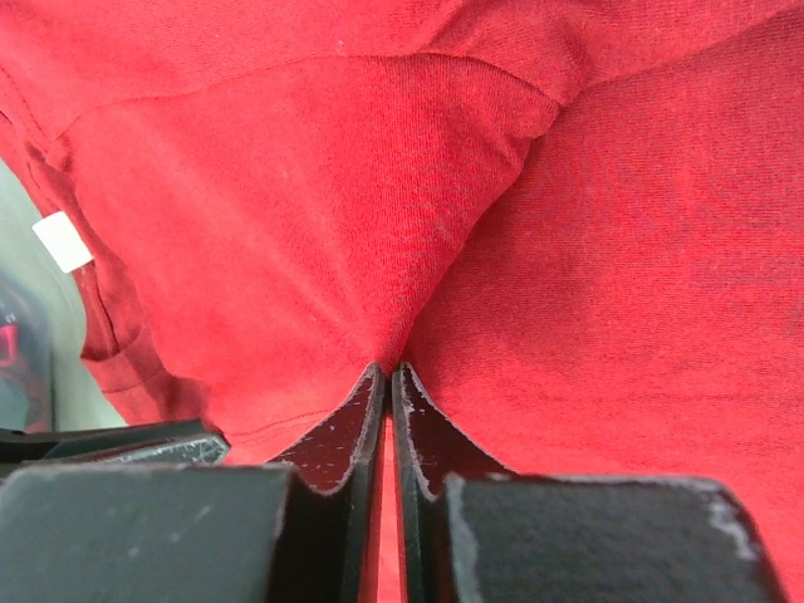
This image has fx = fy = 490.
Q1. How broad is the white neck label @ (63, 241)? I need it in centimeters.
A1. Something like 2.7 cm.

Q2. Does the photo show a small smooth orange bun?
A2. No

